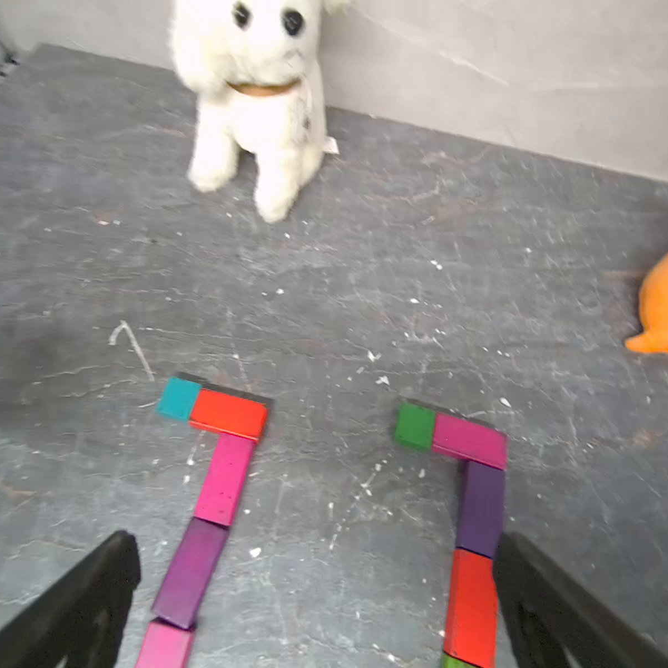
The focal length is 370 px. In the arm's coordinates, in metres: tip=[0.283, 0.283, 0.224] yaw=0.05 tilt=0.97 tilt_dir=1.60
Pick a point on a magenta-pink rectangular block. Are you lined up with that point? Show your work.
Magenta-pink rectangular block: pixel (221, 492)
Where the gripper would land if lowered vertically: (315, 555)
Offset right in the image ≈ -0.072 m
Offset up in the image ≈ 0.038 m
Image right, in the arm's axes = (cos(yaw), sin(yaw)) = (cos(0.05), sin(0.05)) = (0.999, 0.050)
Image up, in the arm's axes = (-sin(yaw), cos(yaw)) = (-0.050, 0.999)
Move = offset right * image right + offset up * image up = -0.072 * (0.999, 0.050) + 0.038 * (-0.050, 0.999) = (-0.074, 0.034) m
New position = tip + move = (0.283, 0.283) + (-0.074, 0.034) = (0.209, 0.317) m
Length of the move = sqrt((-0.074)^2 + 0.034^2) = 0.081 m
Lined up (within 0.02 m)? 0.081 >= 0.02, so no
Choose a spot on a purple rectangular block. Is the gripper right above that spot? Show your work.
Purple rectangular block: pixel (481, 518)
Where the gripper would land if lowered vertically: (315, 555)
Offset right in the image ≈ 0.125 m
Offset up in the image ≈ 0.024 m
Image right, in the arm's axes = (cos(yaw), sin(yaw)) = (cos(0.05), sin(0.05)) = (0.999, 0.050)
Image up, in the arm's axes = (-sin(yaw), cos(yaw)) = (-0.050, 0.999)
Move = offset right * image right + offset up * image up = 0.125 * (0.999, 0.050) + 0.024 * (-0.050, 0.999) = (0.124, 0.030) m
New position = tip + move = (0.283, 0.283) + (0.124, 0.030) = (0.407, 0.313) m
Length of the move = sqrt(0.124^2 + 0.030^2) = 0.128 m
Lined up (within 0.02 m)? 0.128 >= 0.02, so no
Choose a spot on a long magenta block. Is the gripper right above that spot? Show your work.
Long magenta block: pixel (165, 646)
Where the gripper would land if lowered vertically: (315, 555)
Offset right in the image ≈ -0.098 m
Offset up in the image ≈ -0.051 m
Image right, in the arm's axes = (cos(yaw), sin(yaw)) = (cos(0.05), sin(0.05)) = (0.999, 0.050)
Image up, in the arm's axes = (-sin(yaw), cos(yaw)) = (-0.050, 0.999)
Move = offset right * image right + offset up * image up = -0.098 * (0.999, 0.050) + (-0.051) * (-0.050, 0.999) = (-0.095, -0.056) m
New position = tip + move = (0.283, 0.283) + (-0.095, -0.056) = (0.188, 0.227) m
Length of the move = sqrt((-0.095)^2 + (-0.056)^2) = 0.110 m
Lined up (within 0.02 m)? 0.110 >= 0.02, so no
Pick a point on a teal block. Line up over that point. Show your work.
Teal block: pixel (180, 393)
Where the gripper would land if lowered vertically: (315, 555)
Offset right in the image ≈ -0.117 m
Offset up in the image ≈ 0.111 m
Image right, in the arm's axes = (cos(yaw), sin(yaw)) = (cos(0.05), sin(0.05)) = (0.999, 0.050)
Image up, in the arm's axes = (-sin(yaw), cos(yaw)) = (-0.050, 0.999)
Move = offset right * image right + offset up * image up = -0.117 * (0.999, 0.050) + 0.111 * (-0.050, 0.999) = (-0.122, 0.105) m
New position = tip + move = (0.283, 0.283) + (-0.122, 0.105) = (0.161, 0.388) m
Length of the move = sqrt((-0.122)^2 + 0.105^2) = 0.161 m
Lined up before the move (within 0.02 m)? 0.161 >= 0.02, so no
